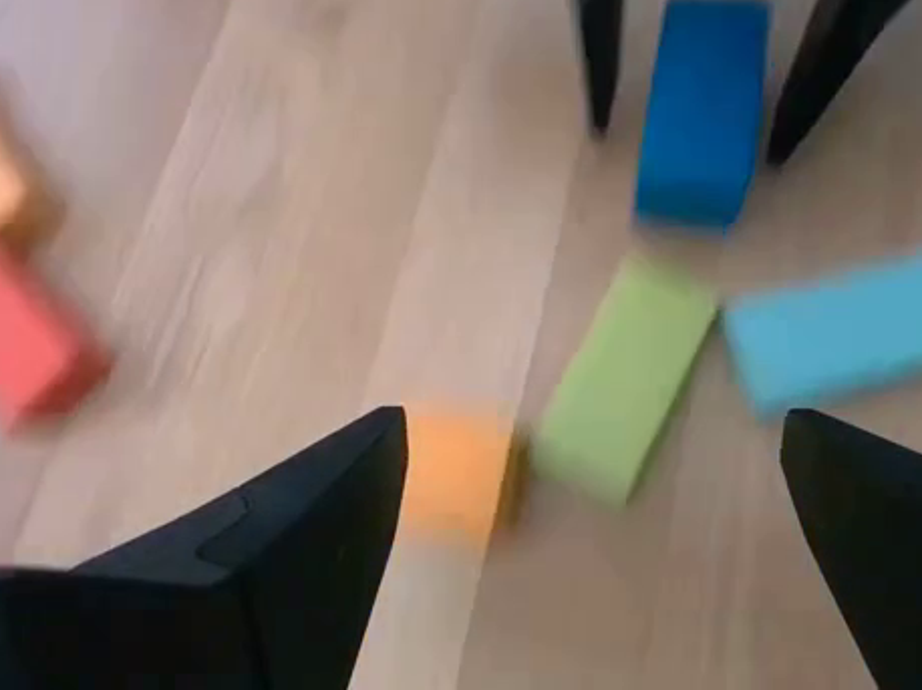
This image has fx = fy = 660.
Is the straight-line distance from the robot's fingertips to the red block @ (35, 361) at most 10 centimeters?
(A) Yes (B) No
(B) No
So in this frame, is the gripper off to the right or the left of the small light-blue block @ (836, 336)?
(A) left (B) right
(A) left
Tell me: right or left, which direction moves the gripper toward the green bar?
(A) right (B) left
(A) right
Does the gripper undershoot the small light-blue block @ (836, 336) with its fingertips when it advances 2 centimeters in its pointing direction?
(A) No (B) Yes
(B) Yes
